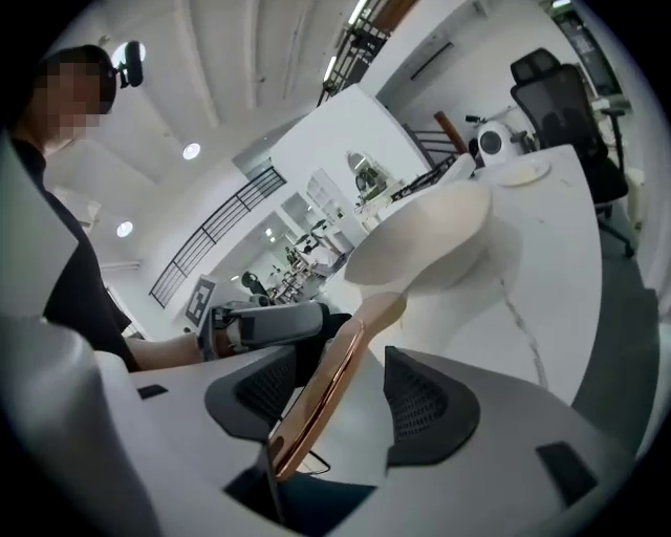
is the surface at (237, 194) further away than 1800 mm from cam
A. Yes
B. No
A
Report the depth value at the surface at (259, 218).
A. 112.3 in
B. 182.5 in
B
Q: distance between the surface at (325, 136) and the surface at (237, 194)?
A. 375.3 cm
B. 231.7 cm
A
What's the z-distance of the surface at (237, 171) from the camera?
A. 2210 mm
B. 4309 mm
B
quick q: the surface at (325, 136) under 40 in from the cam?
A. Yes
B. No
B
